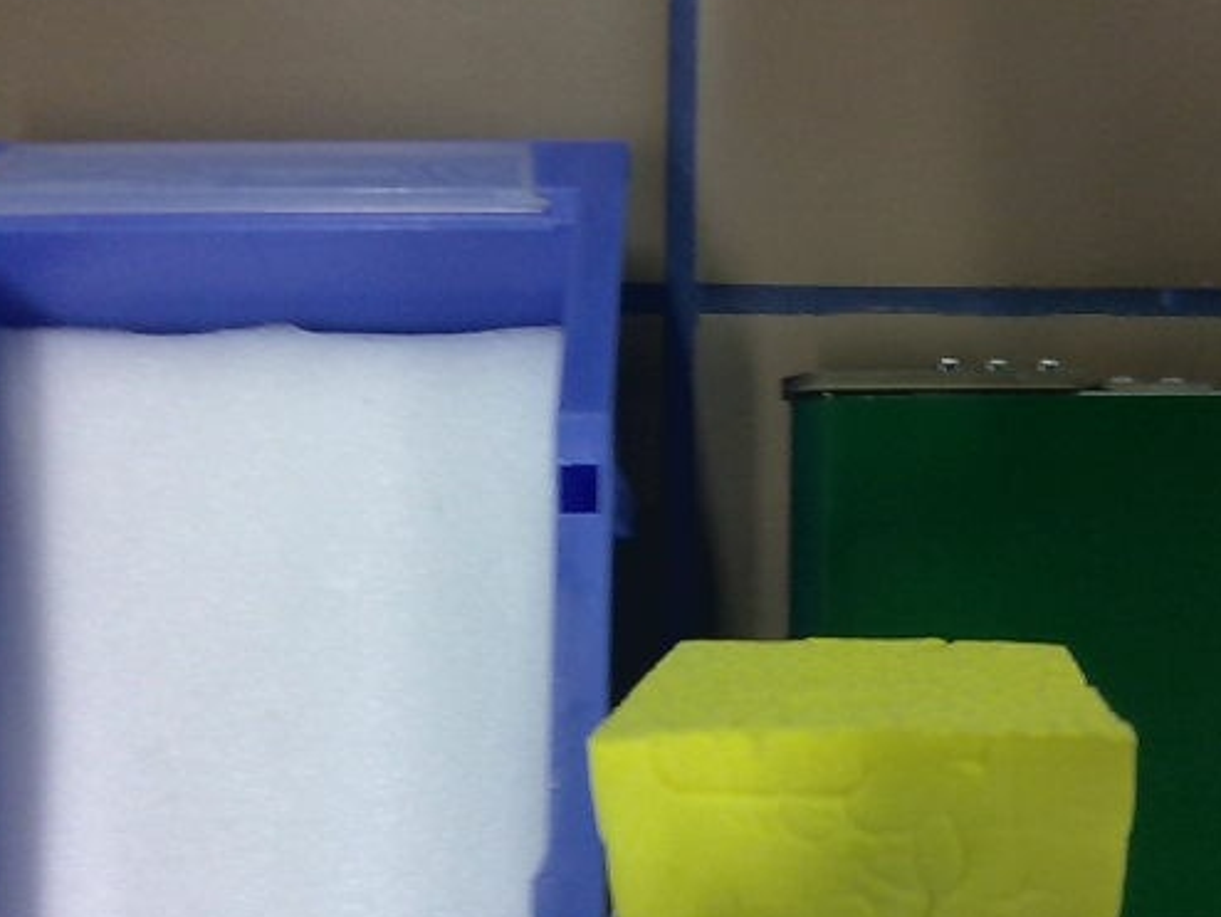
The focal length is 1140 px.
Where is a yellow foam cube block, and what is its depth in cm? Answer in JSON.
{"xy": [866, 836], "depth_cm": 11.9}
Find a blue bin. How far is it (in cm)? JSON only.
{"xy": [416, 238], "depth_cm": 30.2}
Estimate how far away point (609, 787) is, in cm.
12.1
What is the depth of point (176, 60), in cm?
35.3
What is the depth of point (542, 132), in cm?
36.2
